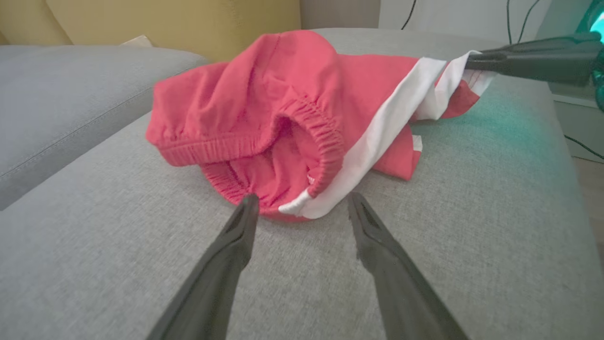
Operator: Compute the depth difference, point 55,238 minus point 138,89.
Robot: -12.2 in
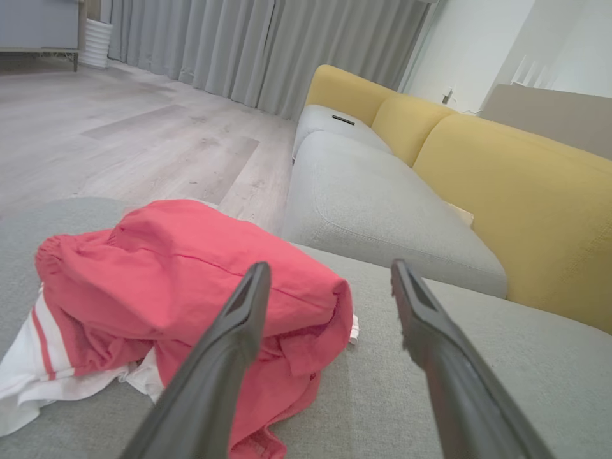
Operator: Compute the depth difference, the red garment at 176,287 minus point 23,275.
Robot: -3.9 in
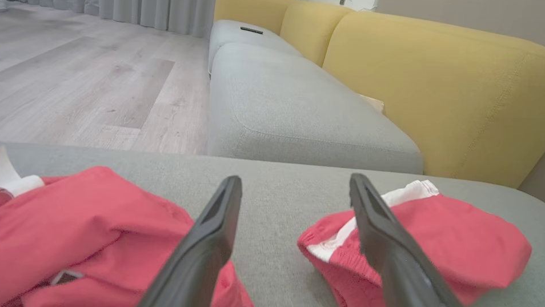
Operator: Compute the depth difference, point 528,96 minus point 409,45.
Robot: -13.0 in
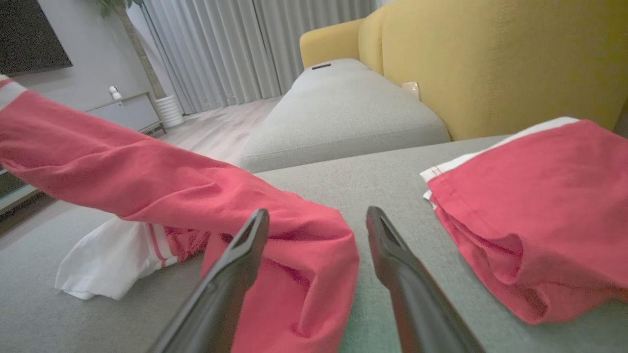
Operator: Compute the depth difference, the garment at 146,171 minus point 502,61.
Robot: -9.4 in
